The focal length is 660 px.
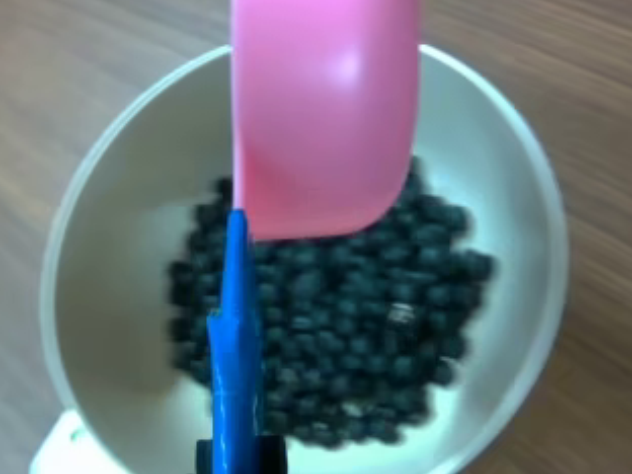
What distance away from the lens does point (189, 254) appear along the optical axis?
276mm

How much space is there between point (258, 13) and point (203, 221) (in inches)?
6.68

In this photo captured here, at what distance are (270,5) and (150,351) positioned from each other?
174 millimetres

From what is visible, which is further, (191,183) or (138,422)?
(191,183)

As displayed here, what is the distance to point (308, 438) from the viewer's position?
0.800ft

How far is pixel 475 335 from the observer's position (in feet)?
0.796

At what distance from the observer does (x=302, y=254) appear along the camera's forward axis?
0.242m

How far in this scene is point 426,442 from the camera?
0.228m

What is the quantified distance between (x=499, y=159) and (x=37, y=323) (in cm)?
25.3

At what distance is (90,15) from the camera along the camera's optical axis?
420 mm

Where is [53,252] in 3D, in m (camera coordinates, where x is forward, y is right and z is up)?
(0.229, -0.095, -0.005)

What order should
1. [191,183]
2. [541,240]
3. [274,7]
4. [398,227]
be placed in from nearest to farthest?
[274,7] → [541,240] → [398,227] → [191,183]

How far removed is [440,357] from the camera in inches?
9.45

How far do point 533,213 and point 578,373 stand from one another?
0.098 meters

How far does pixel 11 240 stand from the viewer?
36.8cm

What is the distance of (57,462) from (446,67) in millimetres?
238

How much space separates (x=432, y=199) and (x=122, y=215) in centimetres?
12.0

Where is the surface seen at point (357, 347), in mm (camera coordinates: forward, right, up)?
(237, 14, -40)

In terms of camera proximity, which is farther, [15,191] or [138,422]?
[15,191]

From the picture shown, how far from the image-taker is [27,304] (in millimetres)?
348

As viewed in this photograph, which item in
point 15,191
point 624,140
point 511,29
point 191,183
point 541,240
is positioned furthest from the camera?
point 15,191

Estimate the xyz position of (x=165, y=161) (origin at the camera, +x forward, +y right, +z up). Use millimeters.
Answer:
(261, -61, 30)
